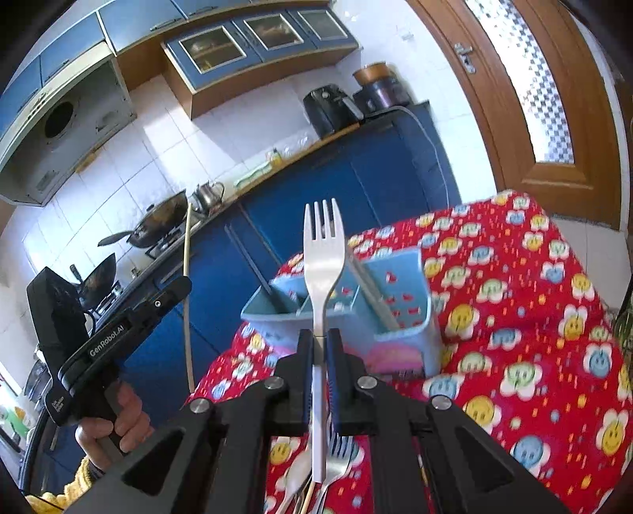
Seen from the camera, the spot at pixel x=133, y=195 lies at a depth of 91.9 cm.
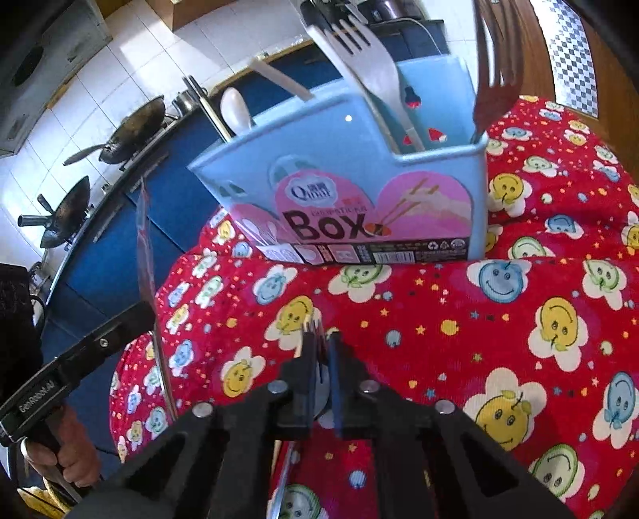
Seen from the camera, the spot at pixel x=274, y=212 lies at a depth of 15.2 cm.
